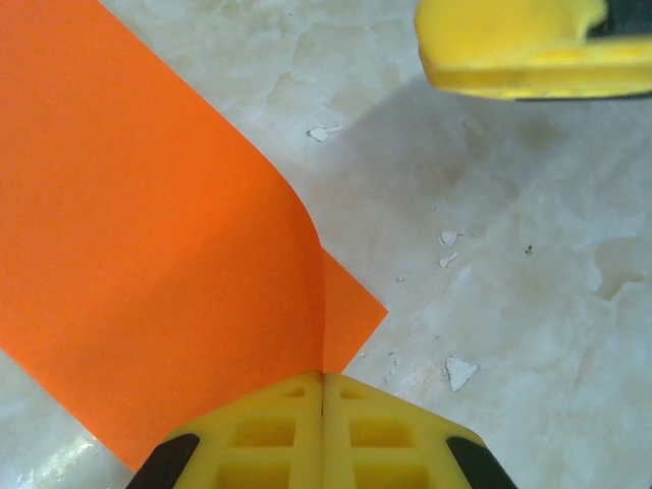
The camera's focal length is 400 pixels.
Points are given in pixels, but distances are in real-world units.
Distance (pixel (506, 149), pixel (224, 127)): 0.138 meters.
Distance (pixel (608, 103), pixel (80, 125)): 0.272 meters.
Distance (pixel (162, 197), pixel (486, 73)): 0.112 meters.
closer to viewer pixel (162, 197) vs pixel (486, 73): Pixel (486, 73).
sensor-to-pixel (506, 149) distance: 0.200 meters.
distance from camera to pixel (207, 141): 0.155 meters.
closest to lens, pixel (224, 127) or pixel (608, 103): Pixel (224, 127).
pixel (80, 125) z-depth: 0.143 meters.
